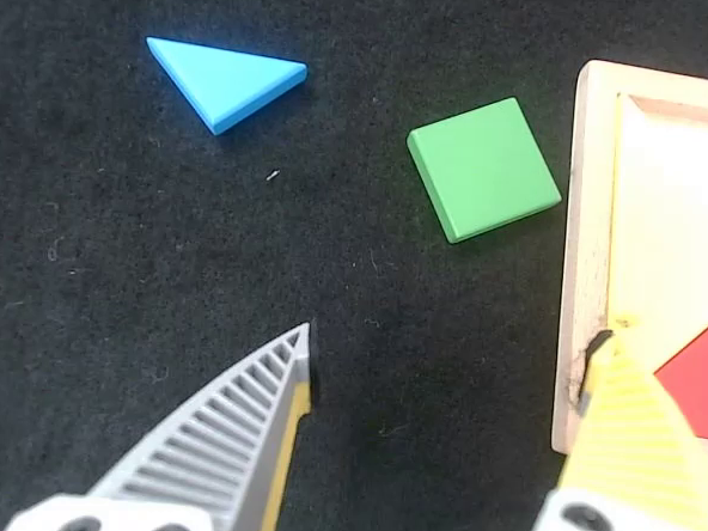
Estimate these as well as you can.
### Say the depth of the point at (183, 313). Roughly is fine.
152 millimetres

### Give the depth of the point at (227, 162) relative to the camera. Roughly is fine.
161 millimetres

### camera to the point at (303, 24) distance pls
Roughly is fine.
173 millimetres

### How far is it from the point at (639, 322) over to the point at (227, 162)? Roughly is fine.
130 millimetres

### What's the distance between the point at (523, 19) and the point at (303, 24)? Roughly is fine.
73 millimetres

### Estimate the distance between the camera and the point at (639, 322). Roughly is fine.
162 millimetres

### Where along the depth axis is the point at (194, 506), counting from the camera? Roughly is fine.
80 millimetres

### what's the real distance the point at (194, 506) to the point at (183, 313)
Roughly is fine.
78 millimetres

